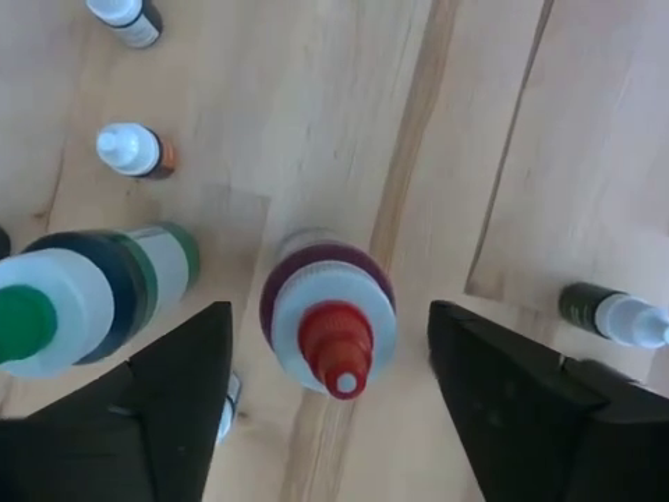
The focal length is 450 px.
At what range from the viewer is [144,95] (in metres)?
0.177

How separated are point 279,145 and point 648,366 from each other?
184mm

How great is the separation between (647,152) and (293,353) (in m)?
0.183

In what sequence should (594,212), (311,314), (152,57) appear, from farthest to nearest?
1. (594,212)
2. (152,57)
3. (311,314)

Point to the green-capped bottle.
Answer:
[49,307]

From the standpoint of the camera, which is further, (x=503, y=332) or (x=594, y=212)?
(x=594, y=212)

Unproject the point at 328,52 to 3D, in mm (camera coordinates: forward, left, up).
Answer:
(182, 3, 80)

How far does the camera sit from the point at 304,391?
0.636 feet

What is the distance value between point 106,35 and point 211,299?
11.5cm

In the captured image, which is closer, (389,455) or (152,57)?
(152,57)

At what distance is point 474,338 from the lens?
0.090m

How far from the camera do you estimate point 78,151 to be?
0.177 meters

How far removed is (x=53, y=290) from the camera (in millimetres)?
89

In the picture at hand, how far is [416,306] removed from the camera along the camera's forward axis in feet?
0.638

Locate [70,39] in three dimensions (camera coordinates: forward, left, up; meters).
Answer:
(0.172, 0.106, 0.085)

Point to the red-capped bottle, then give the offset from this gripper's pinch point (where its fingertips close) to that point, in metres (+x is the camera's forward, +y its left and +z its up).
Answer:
(325, 320), offset (-0.022, 0.003, 0.005)

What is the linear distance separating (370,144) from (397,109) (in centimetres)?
1.8

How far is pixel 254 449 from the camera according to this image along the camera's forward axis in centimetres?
19.4

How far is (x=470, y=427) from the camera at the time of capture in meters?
0.092
